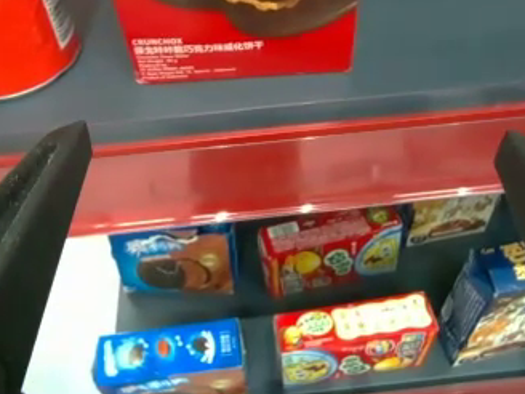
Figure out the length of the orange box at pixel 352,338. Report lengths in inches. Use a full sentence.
Along its longest axis, the orange box at pixel 352,338 measures 5.6in.
